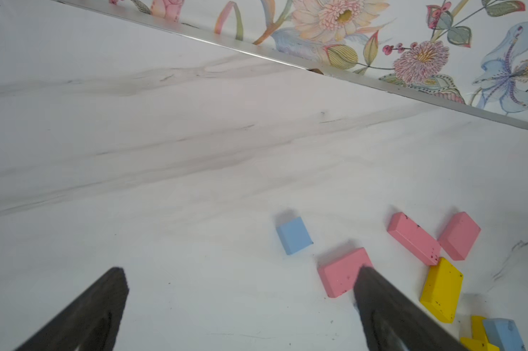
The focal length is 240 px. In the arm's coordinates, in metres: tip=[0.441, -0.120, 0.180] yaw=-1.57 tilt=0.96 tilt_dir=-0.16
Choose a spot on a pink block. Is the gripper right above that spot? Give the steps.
Pink block: pixel (338, 273)
Going straight down, the gripper lands at: (203, 280)
Offset right in the picture ~ 0.144 m
Offset up in the picture ~ 0.005 m
Picture right, in the arm's axes = (cos(yaw), sin(yaw)) = (cos(-1.57), sin(-1.57)) = (0.001, -1.000)
Picture up, in the arm's axes = (-sin(yaw), cos(yaw)) = (1.000, 0.001)
Move = offset right * picture right + offset up * picture up = 0.144 * (0.001, -1.000) + 0.005 * (1.000, 0.001) = (0.005, -0.144) m
New position = tip + move = (0.441, -0.120) + (0.005, -0.144) = (0.446, -0.264) m
Distance to move = sqrt(0.005**2 + (-0.144)**2) = 0.144 m
Lined up (within 0.02 m)? 0.144 >= 0.02, so no
